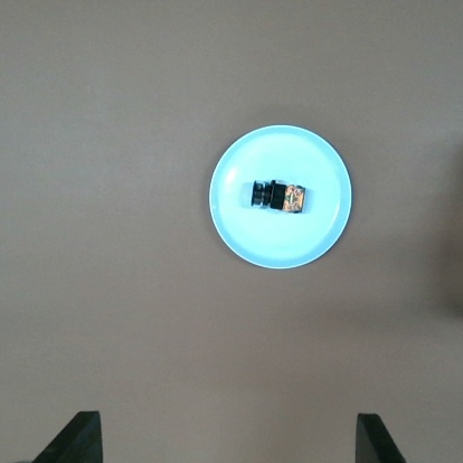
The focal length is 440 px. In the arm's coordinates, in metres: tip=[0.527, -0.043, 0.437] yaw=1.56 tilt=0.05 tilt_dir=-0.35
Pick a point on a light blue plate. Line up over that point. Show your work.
Light blue plate: at (273, 239)
Where the gripper would land: (254, 273)
Offset right in the picture ≈ 0.027 m
Offset up in the picture ≈ 0.046 m
Picture right, in the arm's axes = (cos(yaw), sin(yaw)) = (cos(1.56), sin(1.56)) = (0.011, 1.000)
Picture up, in the arm's axes = (-sin(yaw), cos(yaw)) = (-1.000, 0.011)
Move = offset right · picture right + offset up · picture up = 0.027 · (0.011, 1.000) + 0.046 · (-1.000, 0.011) = (-0.046, 0.028) m
Goal = tip + move = (0.527, -0.043) + (-0.046, 0.028) = (0.481, -0.015) m
Distance to move = √((-0.046)² + 0.028²) = 0.054 m
Lined up to begin with (within 0.02 m)? 0.054 ≥ 0.02, so no
